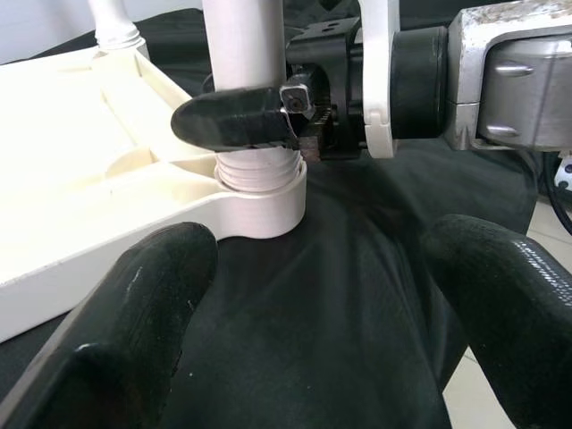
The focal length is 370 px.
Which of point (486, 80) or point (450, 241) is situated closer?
point (450, 241)

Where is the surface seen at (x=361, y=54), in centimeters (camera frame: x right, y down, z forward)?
(3.0, -6.4, 14.6)

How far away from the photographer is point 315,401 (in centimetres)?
15.5

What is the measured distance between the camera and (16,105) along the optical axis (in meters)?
0.320

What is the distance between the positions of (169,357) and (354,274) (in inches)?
5.78

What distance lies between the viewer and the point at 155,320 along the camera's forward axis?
66 millimetres

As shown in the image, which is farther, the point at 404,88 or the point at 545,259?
the point at 404,88

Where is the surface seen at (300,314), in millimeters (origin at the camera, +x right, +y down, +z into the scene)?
(7, 51, 187)

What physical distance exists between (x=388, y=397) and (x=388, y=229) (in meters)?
0.104

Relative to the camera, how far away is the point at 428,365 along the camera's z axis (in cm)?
16.6

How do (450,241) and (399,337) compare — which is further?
(399,337)

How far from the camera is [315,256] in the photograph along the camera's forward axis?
21.6cm

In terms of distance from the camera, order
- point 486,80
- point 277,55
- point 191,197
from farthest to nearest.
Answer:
1. point 191,197
2. point 277,55
3. point 486,80

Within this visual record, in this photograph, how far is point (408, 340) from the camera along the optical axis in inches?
6.85

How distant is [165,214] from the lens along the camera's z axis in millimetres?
187

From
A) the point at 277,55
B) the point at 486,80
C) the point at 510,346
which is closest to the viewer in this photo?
the point at 510,346

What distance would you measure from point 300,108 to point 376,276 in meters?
0.104

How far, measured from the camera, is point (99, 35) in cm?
35.9

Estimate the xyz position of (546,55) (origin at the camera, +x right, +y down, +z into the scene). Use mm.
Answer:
(83, -51, 117)

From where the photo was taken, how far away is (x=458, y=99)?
139mm

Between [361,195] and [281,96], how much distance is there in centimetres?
12.8

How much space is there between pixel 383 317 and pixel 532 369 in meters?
0.123

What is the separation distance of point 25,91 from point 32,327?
25.3cm
